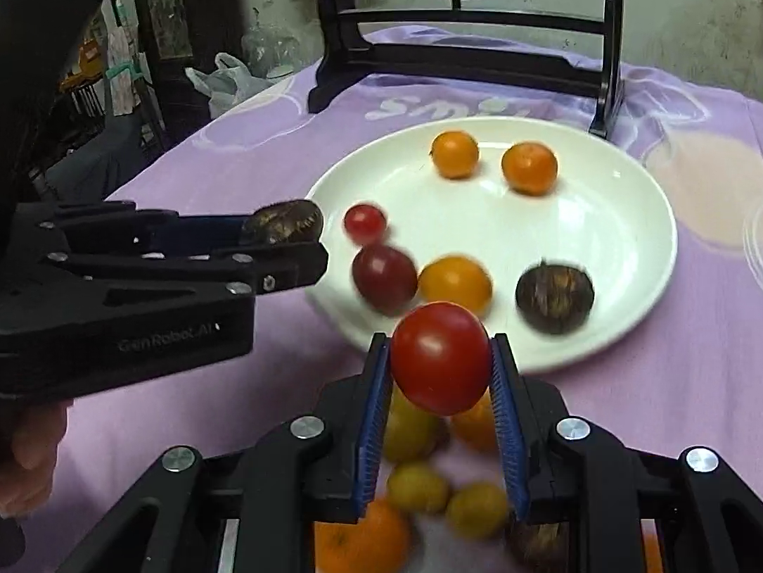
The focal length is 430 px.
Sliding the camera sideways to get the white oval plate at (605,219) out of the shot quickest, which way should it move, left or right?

left

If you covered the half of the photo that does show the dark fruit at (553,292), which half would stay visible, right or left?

left

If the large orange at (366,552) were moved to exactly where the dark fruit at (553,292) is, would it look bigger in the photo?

no

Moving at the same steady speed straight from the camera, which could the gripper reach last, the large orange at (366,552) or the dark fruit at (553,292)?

the dark fruit

